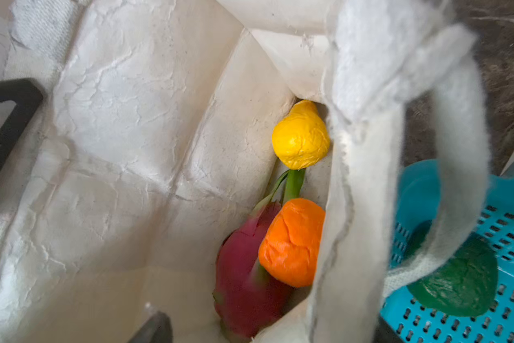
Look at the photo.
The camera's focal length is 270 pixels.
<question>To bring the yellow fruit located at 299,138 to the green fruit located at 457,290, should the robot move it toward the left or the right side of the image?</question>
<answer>Right</answer>
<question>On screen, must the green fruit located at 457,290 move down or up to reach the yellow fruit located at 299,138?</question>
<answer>Up</answer>
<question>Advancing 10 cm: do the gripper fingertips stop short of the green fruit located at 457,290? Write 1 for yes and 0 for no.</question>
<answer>0</answer>
